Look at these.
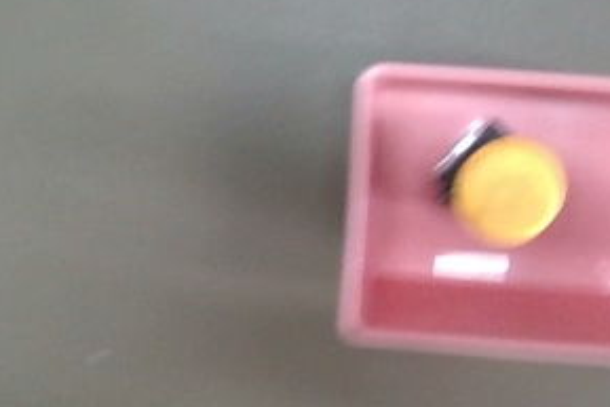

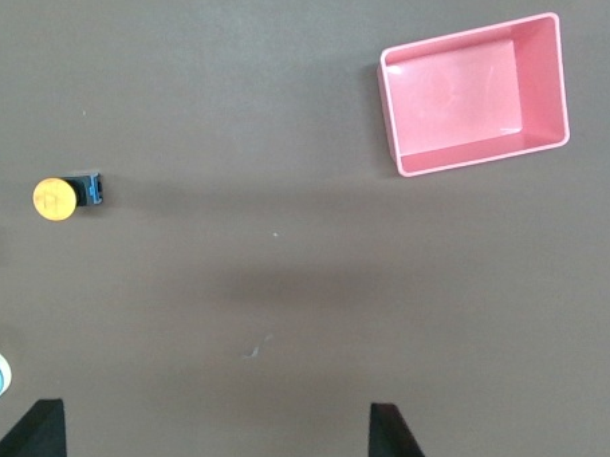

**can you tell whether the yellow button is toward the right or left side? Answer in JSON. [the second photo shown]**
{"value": "left"}

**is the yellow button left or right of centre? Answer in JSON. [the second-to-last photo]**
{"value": "right"}

